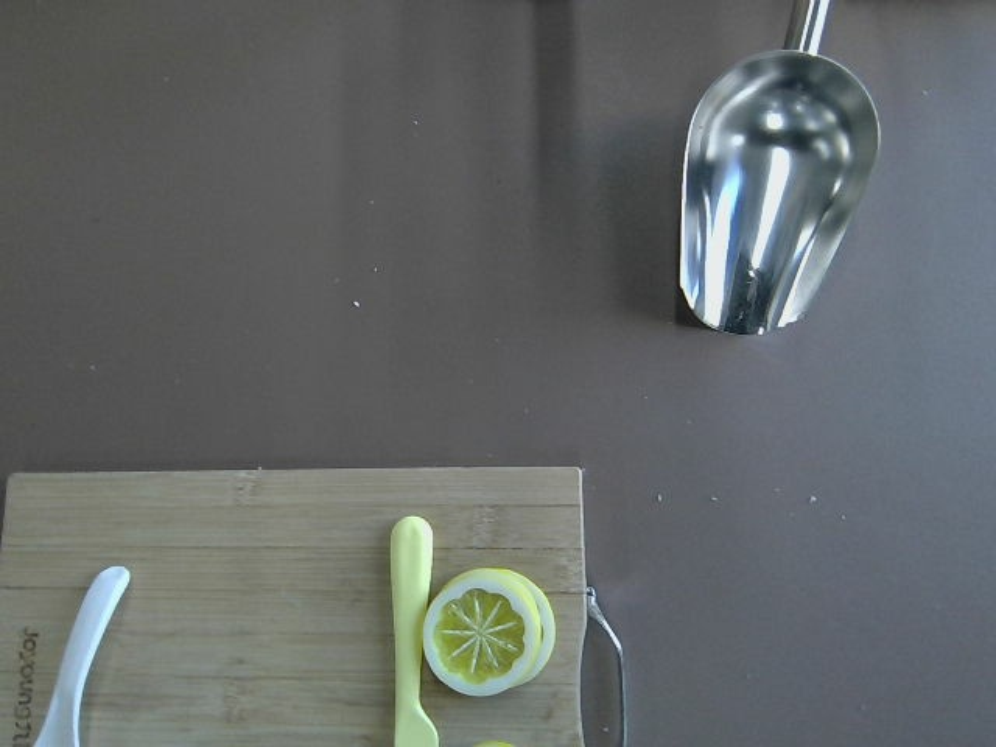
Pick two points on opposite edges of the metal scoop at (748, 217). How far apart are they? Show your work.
Actual size ≈ 15.1 cm
Edges: (702, 321), (822, 56)
Apparent size = sqrt((822 - 702)^2 + (321 - 56)^2) = 291 px
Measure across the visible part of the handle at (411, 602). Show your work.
Actual size ≈ 9.3 cm
Edges: (411, 517), (411, 702)
Apparent size = 702 - 517 = 185 px
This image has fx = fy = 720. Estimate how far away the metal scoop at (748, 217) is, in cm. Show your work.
Depth = focal length * actual size / apparent size = 720 * 15.1 / 291 = 37.4 cm
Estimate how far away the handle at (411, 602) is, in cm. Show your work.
Depth = focal length * actual size / apparent size = 720 * 9.3 / 185 = 36.2 cm
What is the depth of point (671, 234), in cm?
41.9
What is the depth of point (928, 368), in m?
0.394
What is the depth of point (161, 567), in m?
0.397
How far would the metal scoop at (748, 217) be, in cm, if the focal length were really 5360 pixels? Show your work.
Depth = focal length * actual size / apparent size = 5360 * 15.1 / 291 = 278.1 cm
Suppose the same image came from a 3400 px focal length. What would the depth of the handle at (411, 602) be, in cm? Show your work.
Depth = focal length * actual size / apparent size = 3400 * 9.3 / 185 = 170.9 cm
